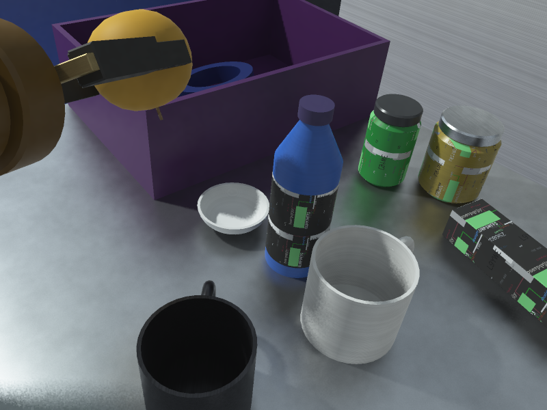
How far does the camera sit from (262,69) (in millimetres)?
873

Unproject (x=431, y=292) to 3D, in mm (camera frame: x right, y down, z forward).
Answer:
(162, 90, 515)

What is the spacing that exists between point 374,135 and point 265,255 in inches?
7.99

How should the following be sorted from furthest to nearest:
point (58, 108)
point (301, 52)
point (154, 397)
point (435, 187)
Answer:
point (301, 52), point (435, 187), point (154, 397), point (58, 108)

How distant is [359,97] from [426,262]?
293mm

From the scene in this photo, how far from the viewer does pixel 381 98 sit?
0.605 m

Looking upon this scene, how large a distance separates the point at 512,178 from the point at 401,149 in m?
0.193

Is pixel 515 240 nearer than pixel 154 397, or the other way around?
pixel 154 397

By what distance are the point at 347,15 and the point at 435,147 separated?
609 millimetres

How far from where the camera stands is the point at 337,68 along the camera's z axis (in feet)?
2.196

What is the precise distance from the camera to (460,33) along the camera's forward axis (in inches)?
36.97

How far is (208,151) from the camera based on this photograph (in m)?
0.603

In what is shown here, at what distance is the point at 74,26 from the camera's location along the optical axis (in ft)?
2.207

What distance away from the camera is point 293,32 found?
85.1 centimetres

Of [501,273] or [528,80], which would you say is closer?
[501,273]

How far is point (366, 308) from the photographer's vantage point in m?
0.394

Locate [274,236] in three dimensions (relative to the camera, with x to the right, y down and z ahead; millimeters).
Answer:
(1, 31, 494)
